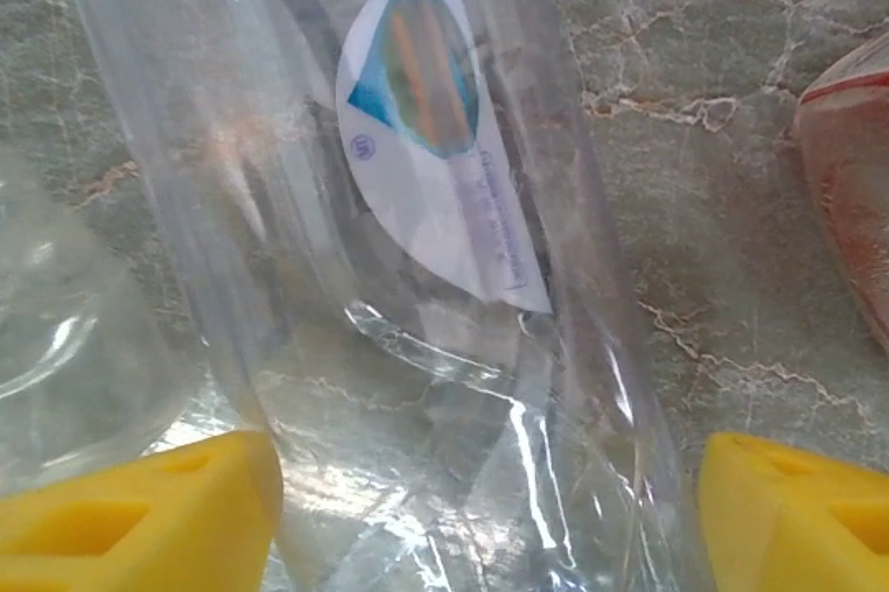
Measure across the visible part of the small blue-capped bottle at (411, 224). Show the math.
Actual span ≈ 7.9 cm
Edges: (184, 291), (595, 170)
Span in the image = sqrt((595 - 184)^2 + (291 - 170)^2) = 428 px
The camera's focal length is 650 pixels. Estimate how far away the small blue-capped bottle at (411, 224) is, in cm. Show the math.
Distance from the camera = focal length * actual span / span in the image = 650 * 7.9 / 428 = 12.0 cm
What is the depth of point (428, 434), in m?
0.12
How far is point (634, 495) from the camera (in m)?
0.12
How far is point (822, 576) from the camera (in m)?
0.06
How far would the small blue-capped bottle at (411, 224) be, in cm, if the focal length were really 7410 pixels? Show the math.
Distance from the camera = focal length * actual span / span in the image = 7410 * 7.9 / 428 = 136.8 cm
